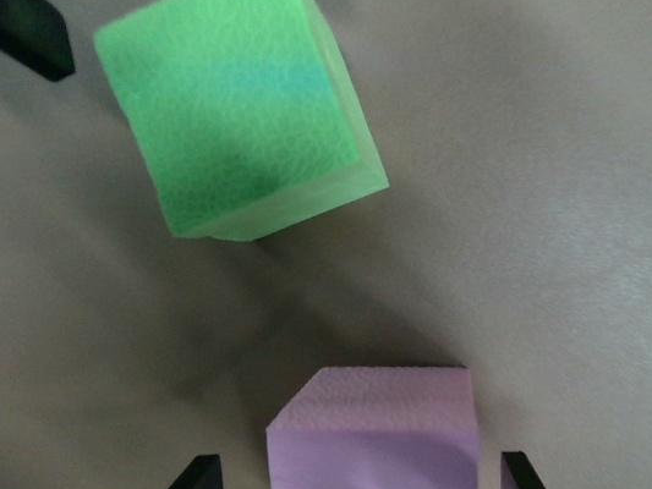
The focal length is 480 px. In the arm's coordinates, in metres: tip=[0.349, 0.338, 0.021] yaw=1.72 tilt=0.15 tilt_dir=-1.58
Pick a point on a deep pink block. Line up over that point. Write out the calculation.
Deep pink block: at (373, 448)
Where the gripper would land: (363, 460)
Error right in the image ~ 0.012 m
Error up in the image ~ 0.024 m
Image right, in the arm's axes = (cos(yaw), sin(yaw)) = (cos(1.72), sin(1.72)) = (-0.149, 0.989)
Image up, in the arm's axes = (-sin(yaw), cos(yaw)) = (-0.989, -0.149)
Move = error right * image right + error up * image up = 0.012 * (-0.149, 0.989) + 0.024 * (-0.989, -0.149) = (-0.026, 0.008) m
Target = tip + move = (0.349, 0.338) + (-0.026, 0.008) = (0.323, 0.346) m
Length of the move = sqrt((-0.026)**2 + 0.008**2) = 0.027 m
Lined up to begin with (within 0.02 m)? 0.027 >= 0.02, so no
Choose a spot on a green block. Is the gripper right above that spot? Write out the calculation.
Green block: at (233, 84)
Where the gripper would land: (363, 460)
Error right in the image ~ -0.023 m
Error up in the image ~ 0.115 m
Image right, in the arm's axes = (cos(yaw), sin(yaw)) = (cos(1.72), sin(1.72)) = (-0.149, 0.989)
Image up, in the arm's axes = (-sin(yaw), cos(yaw)) = (-0.989, -0.149)
Move = error right * image right + error up * image up = -0.023 * (-0.149, 0.989) + 0.115 * (-0.989, -0.149) = (-0.110, -0.040) m
Target = tip + move = (0.349, 0.338) + (-0.110, -0.040) = (0.239, 0.298) m
Length of the move = sqrt((-0.110)**2 + (-0.040)**2) = 0.117 m
Lined up (within 0.02 m)? 0.117 >= 0.02, so no
